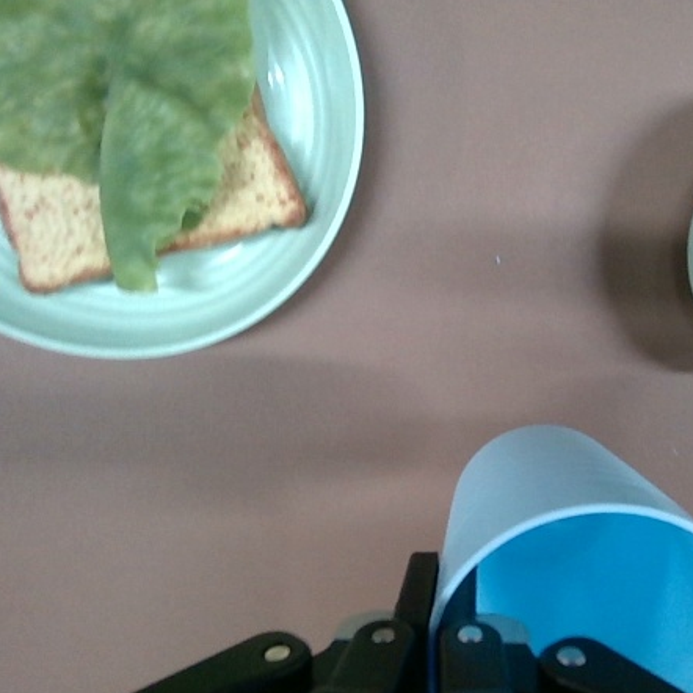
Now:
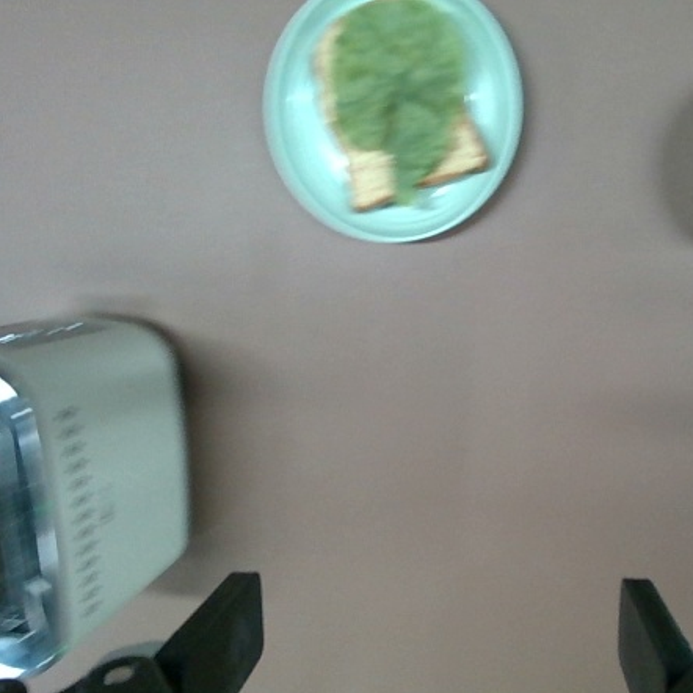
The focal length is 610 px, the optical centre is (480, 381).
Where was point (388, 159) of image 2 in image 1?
[88, 195]
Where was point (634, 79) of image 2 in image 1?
[559, 90]
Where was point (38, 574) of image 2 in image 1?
out of view
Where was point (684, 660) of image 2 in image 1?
on the gripper
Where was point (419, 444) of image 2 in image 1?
hidden
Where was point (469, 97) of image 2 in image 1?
[263, 87]
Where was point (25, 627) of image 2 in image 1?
out of view
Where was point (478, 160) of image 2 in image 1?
[285, 209]
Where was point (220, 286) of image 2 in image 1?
out of view
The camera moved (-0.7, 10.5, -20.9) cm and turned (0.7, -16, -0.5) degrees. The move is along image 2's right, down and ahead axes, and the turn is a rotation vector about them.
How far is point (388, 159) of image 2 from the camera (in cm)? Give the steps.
In image 1: (88, 195)
Lens distortion: small
With the camera's turn undone = (88, 195) rotated by (-0.7, 16, 0.5) degrees = (299, 223)
Shift in x = 299 − 388 = -89 px
Pixels from centre = 299 − 480 = -181 px
Depth = (focal length × move right − pixels from centre × move ahead) / shift = (610 × (-0.7) − (-181) × (-20.9)) / (-89) = (-427 − 3782.9) / (-89) = -4209.9 / (-89) = 47.3 cm
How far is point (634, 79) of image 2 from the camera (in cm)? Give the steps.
In image 1: (559, 90)
Lens distortion: small
With the camera's turn undone = (559, 90) rotated by (-0.7, 16, 0.5) degrees = (745, 78)
Shift in x = 745 − 634 = 111 px
Pixels from centre = 745 − 480 = 265 px
Depth = (focal length × move right − pixels from centre × move ahead) / shift = (610 × (-0.7) − 265 × (-20.9)) / 111 = (-427 − (-5538.5)) / 111 = 5111.5 / 111 = 46.0 cm
